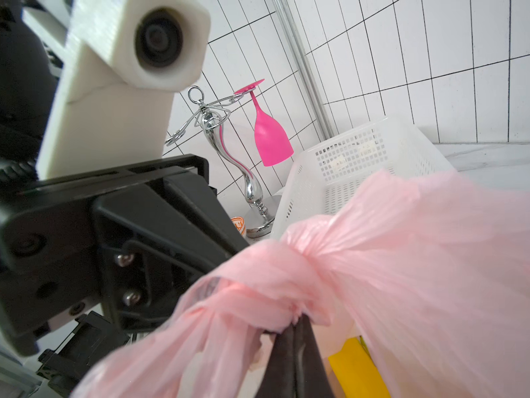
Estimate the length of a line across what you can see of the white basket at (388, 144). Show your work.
True span ≈ 27.0 cm
Edges: (282, 196), (427, 138)
Span in the image = √((427 - 282)² + (196 - 138)²) = 156 px
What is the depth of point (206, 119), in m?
0.501
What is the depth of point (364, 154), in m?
0.569
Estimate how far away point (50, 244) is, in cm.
7.9
